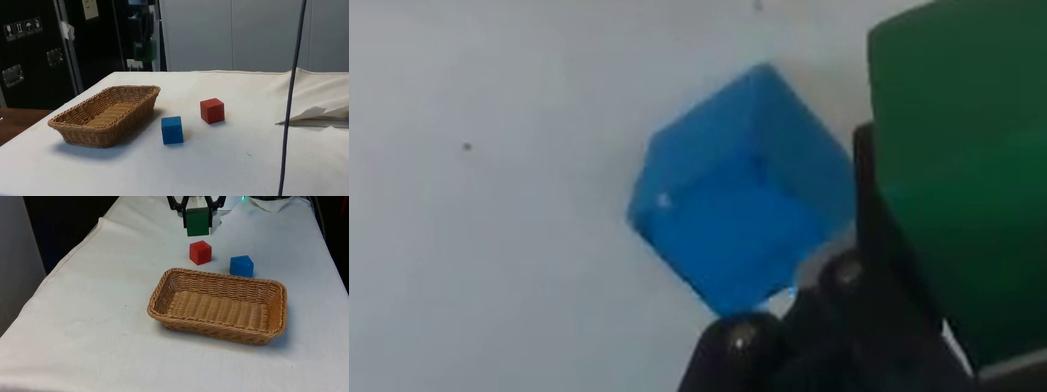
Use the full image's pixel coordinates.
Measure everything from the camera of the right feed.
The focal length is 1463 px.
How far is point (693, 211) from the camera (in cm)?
44.4
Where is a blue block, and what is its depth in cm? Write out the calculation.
Position in the image: (739, 192)
Edges: (664, 261), (821, 124)
Size in pixels = √((821 - 664)² + (261 - 124)²) = 208 px
Actual size ≈ 6.8 cm
Distance = focal length × actual size / size in pixels = 1463 × 6.8 / 208 = 47.8 cm
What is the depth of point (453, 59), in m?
0.473
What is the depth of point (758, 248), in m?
0.451
